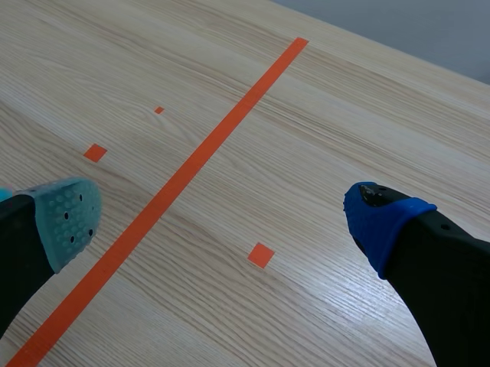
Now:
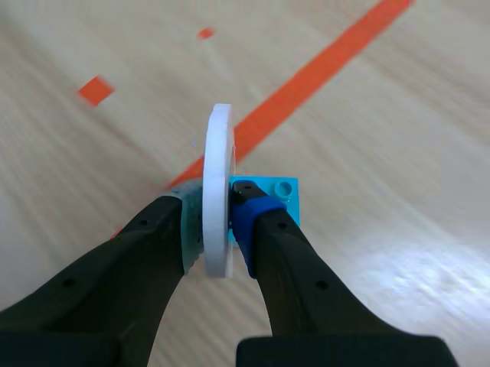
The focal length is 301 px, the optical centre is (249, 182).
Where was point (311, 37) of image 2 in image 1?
[222, 104]
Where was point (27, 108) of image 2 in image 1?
[50, 169]
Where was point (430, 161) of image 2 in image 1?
[298, 161]
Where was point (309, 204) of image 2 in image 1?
[236, 194]
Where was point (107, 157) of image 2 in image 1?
[111, 189]
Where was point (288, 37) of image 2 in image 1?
[209, 106]
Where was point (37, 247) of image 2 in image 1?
hidden
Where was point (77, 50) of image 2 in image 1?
[77, 130]
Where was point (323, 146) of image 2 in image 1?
[239, 163]
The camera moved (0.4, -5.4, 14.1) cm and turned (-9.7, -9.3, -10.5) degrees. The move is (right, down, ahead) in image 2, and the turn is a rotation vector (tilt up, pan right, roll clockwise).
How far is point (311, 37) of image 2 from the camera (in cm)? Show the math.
In image 1: (222, 104)
Lens distortion: small
Without the rotation = (222, 104) rotated by (9.7, 9.3, 10.5) degrees = (291, 47)
Shift in x = 291 - 311 = -20 px
Pixels from centre = 291 - 249 = 42 px
Depth = (focal length * move right - pixels from centre * move ahead) / shift = (301 * 0.4 - 42 * 14.1) / (-20) = (120.4 - 592.2) / (-20) = -471.8 / (-20) = 23.6 cm
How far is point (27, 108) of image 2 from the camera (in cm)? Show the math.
In image 1: (50, 169)
Lens distortion: small
Without the rotation = (50, 169) rotated by (9.7, 9.3, 10.5) degrees = (119, 91)
Shift in x = 119 - 27 = 92 px
Pixels from centre = 119 - 249 = -130 px
Depth = (focal length * move right - pixels from centre * move ahead) / shift = (301 * 0.4 - (-130) * 14.1) / 92 = (120.4 - (-1833)) / 92 = 1953.4 / 92 = 21.2 cm
